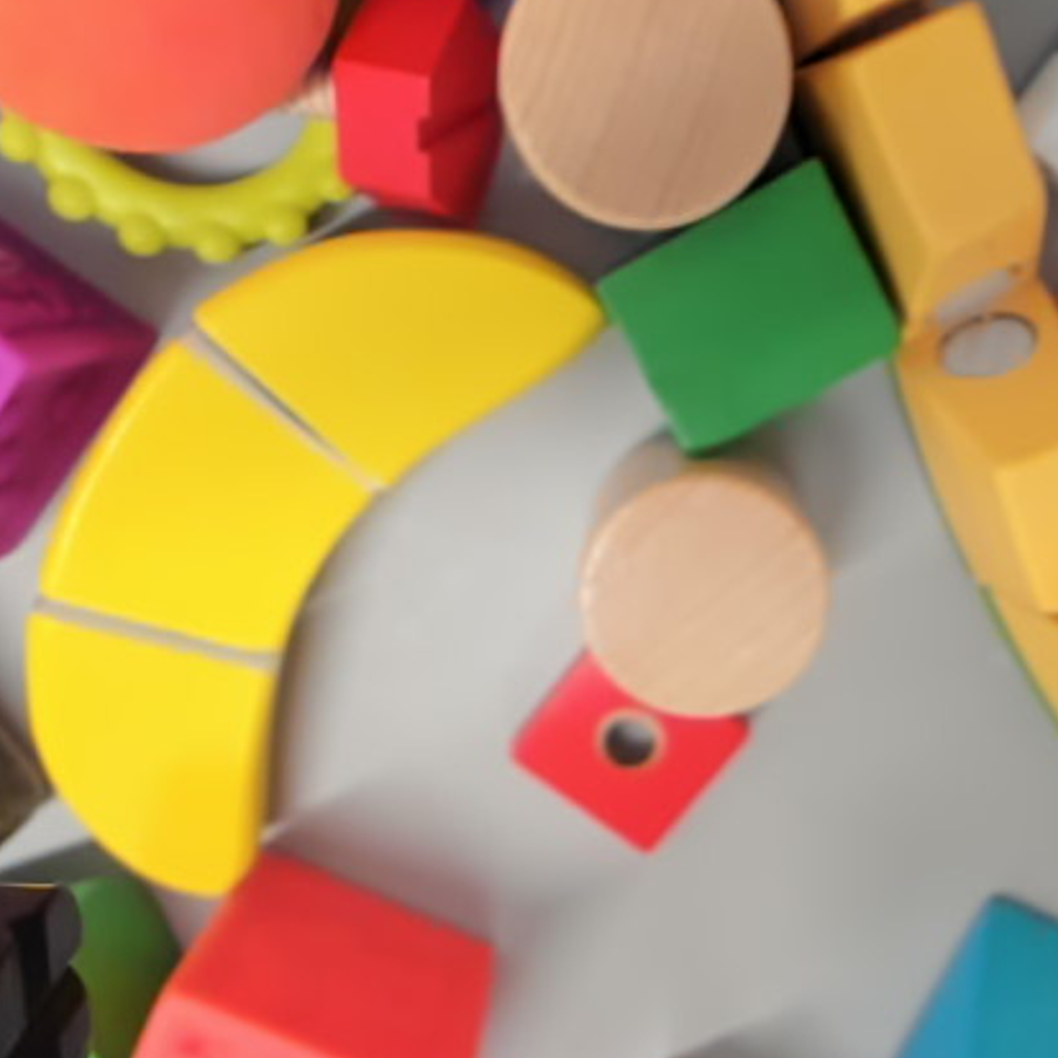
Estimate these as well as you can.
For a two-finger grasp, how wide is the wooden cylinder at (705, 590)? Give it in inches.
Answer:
Best guess: 1.6 inches.
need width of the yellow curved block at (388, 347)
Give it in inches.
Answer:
My estimate is 1.8 inches.
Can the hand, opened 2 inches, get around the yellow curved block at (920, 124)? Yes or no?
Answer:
Yes.
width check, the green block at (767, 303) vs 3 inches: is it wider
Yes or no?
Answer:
No.
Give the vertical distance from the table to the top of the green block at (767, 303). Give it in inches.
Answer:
Its top is 1.2 inches up.
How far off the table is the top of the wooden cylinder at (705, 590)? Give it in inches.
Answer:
Its top is 1.7 inches up.
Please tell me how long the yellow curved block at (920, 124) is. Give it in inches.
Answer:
1.7 inches, roughly.
